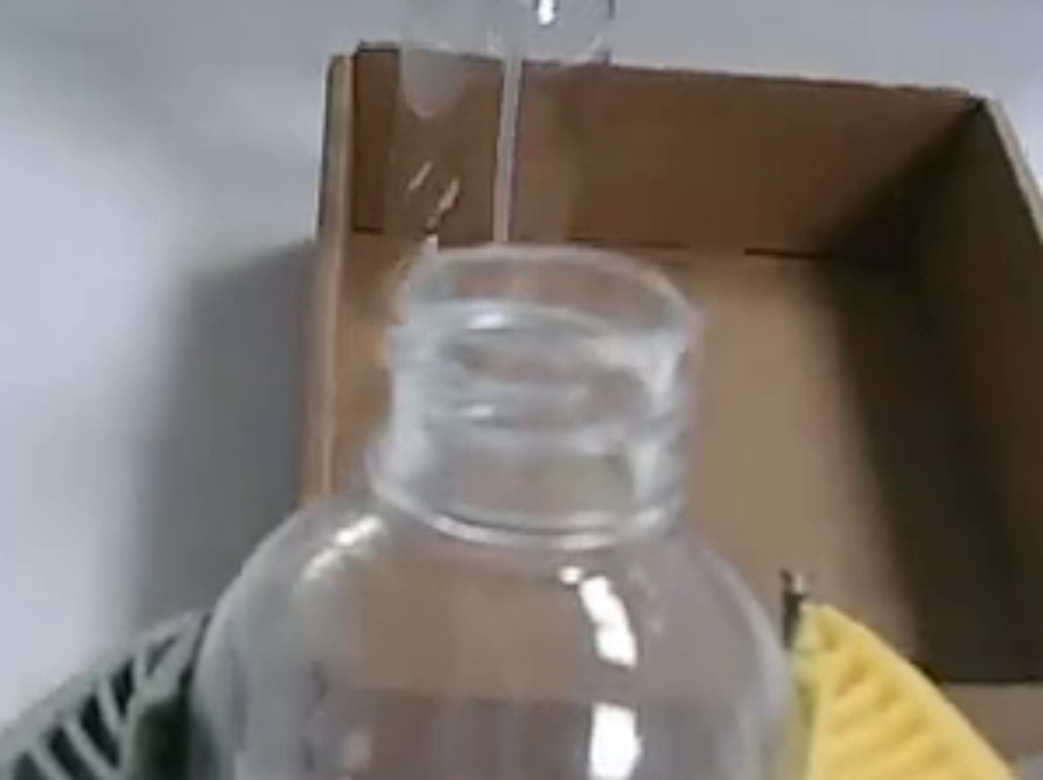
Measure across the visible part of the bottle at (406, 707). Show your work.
Physical size ≈ 4.0 cm
Opposite edges: (195, 694), (778, 730)
Size in pixels = √((778 − 195)² + (730 − 694)²) = 584 px
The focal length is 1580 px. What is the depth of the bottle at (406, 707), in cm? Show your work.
Distance = focal length × physical size / size in pixels = 1580 × 4.0 / 584 = 10.8 cm
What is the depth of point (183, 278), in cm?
40.1
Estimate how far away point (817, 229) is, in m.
0.438
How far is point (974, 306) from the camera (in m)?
0.403
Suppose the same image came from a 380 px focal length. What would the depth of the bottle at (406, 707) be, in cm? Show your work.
Distance = focal length × physical size / size in pixels = 380 × 4.0 / 584 = 2.6 cm
